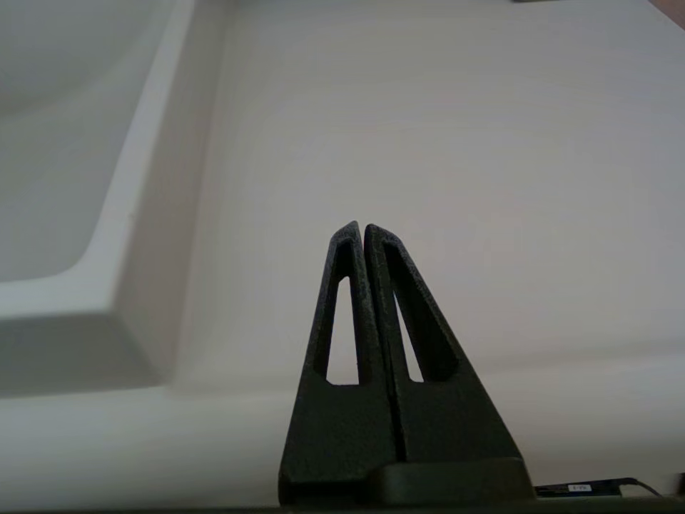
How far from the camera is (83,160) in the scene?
1.087 feet

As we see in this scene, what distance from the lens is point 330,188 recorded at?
26.6 cm

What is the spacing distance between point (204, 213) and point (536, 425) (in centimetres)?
19.5

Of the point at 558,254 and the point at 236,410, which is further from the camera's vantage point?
the point at 558,254

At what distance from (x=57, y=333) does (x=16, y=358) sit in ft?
0.081

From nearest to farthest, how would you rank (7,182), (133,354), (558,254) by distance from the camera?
1. (133,354)
2. (558,254)
3. (7,182)

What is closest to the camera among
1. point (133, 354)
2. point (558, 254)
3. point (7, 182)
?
point (133, 354)

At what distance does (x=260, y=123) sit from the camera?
308 mm

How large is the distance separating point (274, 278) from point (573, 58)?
0.279m

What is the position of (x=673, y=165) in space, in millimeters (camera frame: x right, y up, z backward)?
(193, 53, -269)

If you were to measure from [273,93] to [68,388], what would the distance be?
0.232 m

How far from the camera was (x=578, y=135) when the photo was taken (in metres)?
0.287

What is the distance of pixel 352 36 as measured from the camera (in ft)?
1.222

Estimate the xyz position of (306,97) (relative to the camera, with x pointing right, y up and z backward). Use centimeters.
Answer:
(-2.6, 11.2, -32.2)

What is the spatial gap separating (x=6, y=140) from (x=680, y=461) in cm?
47.1

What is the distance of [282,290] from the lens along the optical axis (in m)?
0.225

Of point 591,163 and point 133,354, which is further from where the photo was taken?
point 591,163

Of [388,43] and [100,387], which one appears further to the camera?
[388,43]

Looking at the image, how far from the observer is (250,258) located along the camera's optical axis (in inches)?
9.38

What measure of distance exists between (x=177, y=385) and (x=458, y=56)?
0.300m

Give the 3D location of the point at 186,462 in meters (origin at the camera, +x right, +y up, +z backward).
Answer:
(-0.059, -0.077, -0.170)

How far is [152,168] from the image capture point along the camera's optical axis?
0.195 meters

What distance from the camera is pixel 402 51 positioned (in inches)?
13.98
